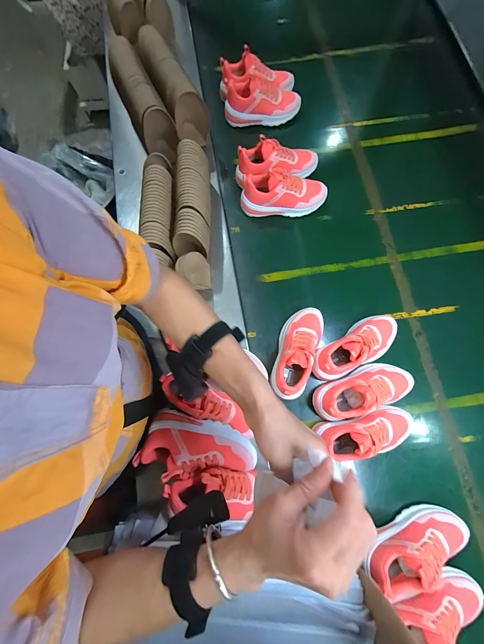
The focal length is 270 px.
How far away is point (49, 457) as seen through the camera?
0.21 metres

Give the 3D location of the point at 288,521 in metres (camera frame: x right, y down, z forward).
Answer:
(0.039, 0.169, 0.225)

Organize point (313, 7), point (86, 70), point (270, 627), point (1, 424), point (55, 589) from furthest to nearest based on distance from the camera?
1. point (86, 70)
2. point (313, 7)
3. point (270, 627)
4. point (55, 589)
5. point (1, 424)

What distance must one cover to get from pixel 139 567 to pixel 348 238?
0.71m

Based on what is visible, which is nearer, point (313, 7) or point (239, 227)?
point (239, 227)

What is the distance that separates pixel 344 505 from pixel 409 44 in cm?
123.9

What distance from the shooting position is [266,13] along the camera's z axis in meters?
0.89

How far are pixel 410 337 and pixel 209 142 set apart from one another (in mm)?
709

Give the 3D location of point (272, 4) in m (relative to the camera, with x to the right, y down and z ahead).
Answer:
(0.098, -1.040, 0.873)

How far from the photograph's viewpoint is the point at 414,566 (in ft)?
1.40

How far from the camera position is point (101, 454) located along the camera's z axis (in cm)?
25.7

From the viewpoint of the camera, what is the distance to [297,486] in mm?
237

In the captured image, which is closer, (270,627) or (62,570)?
(62,570)

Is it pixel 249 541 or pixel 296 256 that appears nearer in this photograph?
pixel 249 541

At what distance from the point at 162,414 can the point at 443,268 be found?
712 millimetres

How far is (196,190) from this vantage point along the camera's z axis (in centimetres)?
55.1

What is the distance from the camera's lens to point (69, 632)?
22.8cm

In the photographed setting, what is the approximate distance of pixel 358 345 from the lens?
521mm

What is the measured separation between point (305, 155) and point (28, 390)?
2.432ft

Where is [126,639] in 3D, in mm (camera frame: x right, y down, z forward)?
(-103, 284, 238)

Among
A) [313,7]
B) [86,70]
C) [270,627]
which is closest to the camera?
[270,627]

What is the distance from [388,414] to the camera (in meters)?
0.53

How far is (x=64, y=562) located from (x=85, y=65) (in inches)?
78.41
